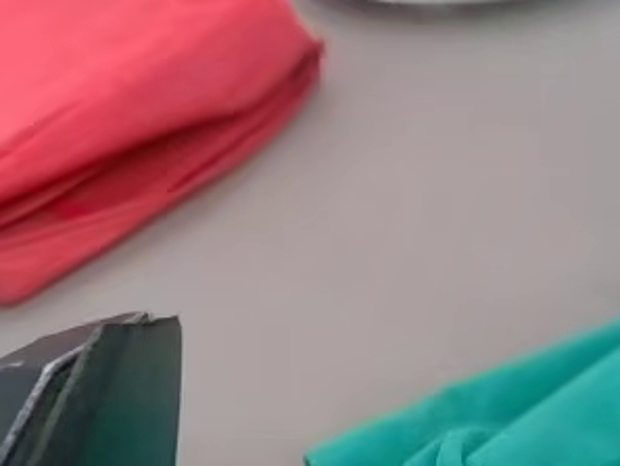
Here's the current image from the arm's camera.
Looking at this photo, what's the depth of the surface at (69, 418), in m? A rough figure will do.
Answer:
Approx. 0.07 m.
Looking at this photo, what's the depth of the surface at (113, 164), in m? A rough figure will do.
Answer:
Approx. 0.35 m.
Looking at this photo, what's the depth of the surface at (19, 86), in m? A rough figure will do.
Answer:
Approx. 0.36 m.
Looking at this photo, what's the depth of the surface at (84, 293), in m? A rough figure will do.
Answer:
Approx. 0.32 m.
